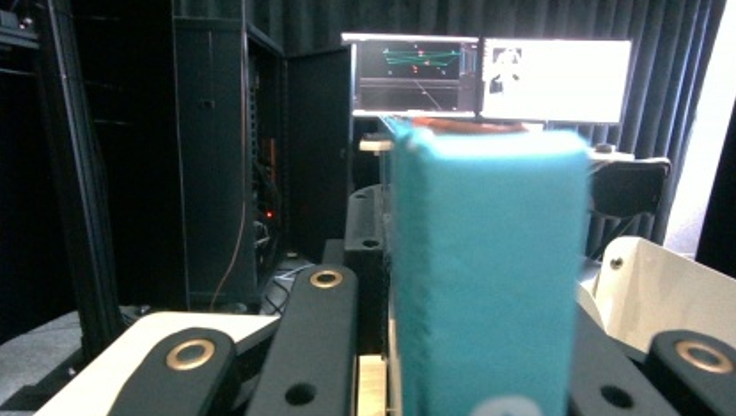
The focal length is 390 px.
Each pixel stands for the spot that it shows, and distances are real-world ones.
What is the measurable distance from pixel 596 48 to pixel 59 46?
2.004 meters

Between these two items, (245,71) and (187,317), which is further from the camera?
(245,71)

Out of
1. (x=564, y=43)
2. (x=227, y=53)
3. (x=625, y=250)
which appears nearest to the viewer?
(x=625, y=250)

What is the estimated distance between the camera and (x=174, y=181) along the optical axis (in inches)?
51.11

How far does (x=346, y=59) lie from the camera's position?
1550 mm

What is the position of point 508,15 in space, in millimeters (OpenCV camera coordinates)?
(695, -958, 1897)

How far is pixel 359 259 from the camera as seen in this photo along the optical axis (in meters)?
0.085

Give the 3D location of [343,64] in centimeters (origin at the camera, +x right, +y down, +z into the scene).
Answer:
(-10.1, -58.7, 157.4)

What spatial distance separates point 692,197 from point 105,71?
2849 mm

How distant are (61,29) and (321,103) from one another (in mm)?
927

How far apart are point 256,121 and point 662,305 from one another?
6.422 ft

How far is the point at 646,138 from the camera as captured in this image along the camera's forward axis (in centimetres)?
201.8

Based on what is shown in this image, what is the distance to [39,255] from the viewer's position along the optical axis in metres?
1.143

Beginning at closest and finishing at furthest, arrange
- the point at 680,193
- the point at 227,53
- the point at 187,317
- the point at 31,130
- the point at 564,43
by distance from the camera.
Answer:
the point at 187,317 → the point at 31,130 → the point at 227,53 → the point at 564,43 → the point at 680,193

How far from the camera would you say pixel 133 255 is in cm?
134.9

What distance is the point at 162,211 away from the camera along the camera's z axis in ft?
4.340

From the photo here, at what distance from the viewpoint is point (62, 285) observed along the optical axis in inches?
48.12

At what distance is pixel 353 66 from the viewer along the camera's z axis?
154.1cm

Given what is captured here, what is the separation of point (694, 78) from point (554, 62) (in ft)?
2.756

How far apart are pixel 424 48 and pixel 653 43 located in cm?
118.6

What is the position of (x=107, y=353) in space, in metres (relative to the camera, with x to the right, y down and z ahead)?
(-0.278, 0.156, 0.409)

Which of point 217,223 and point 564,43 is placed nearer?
point 217,223

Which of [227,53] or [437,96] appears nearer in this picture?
[227,53]
